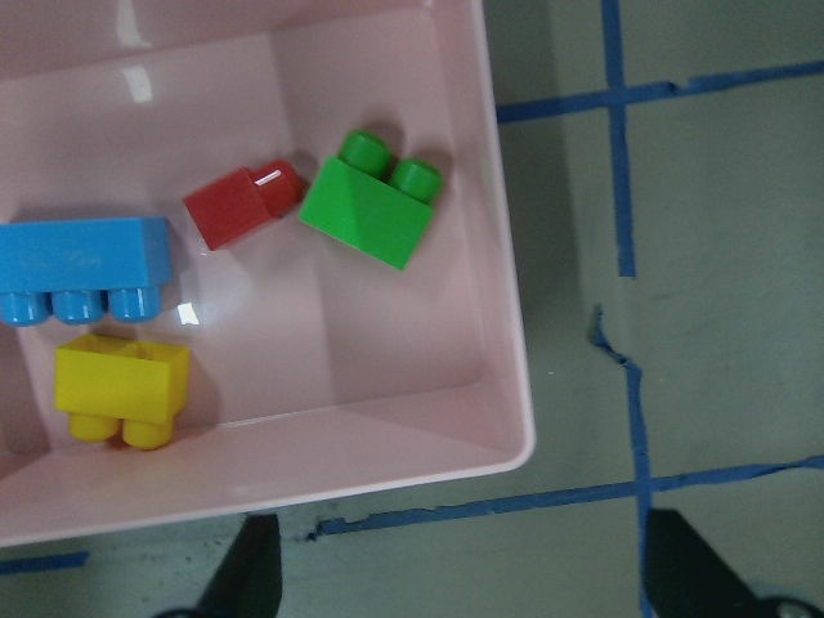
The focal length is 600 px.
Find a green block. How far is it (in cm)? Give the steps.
Position in the image: (381, 218)
Endpoints: (321, 170), (426, 224)
Apparent span = sqrt((426 - 321)**2 + (224 - 170)**2) = 118 px
Real span ~ 6.2 cm
Distance = focal length * real span / apparent span = 600 * 6.2 / 118 = 31.5 cm
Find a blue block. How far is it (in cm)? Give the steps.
Position in the image: (67, 269)
Endpoints: (82, 220), (86, 321)
Apparent span = sqrt((86 - 82)**2 + (321 - 220)**2) = 101 px
Real span ~ 5.6 cm
Distance = focal length * real span / apparent span = 600 * 5.6 / 101 = 33.3 cm
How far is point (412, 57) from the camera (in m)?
0.330
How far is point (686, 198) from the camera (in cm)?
34.7
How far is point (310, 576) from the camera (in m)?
0.386
